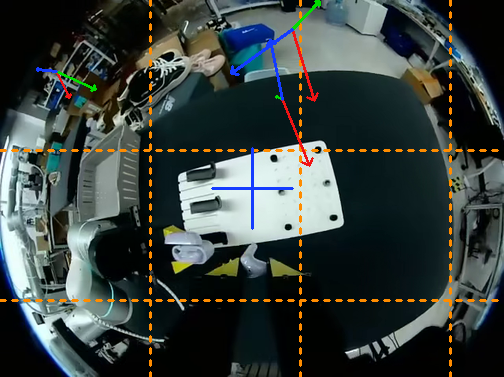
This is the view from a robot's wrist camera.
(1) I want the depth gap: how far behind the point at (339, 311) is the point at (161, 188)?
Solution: Around 86 millimeters, I think.
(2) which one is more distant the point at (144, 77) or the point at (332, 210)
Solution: The farther one is the point at (144, 77).
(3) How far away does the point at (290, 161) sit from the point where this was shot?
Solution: Somewhere near 283 millimeters.
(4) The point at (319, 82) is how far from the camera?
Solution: About 290 millimeters from the camera.
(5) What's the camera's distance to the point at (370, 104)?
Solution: Maybe 265 millimeters.
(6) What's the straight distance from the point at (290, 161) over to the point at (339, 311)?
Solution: I get 324 millimeters.
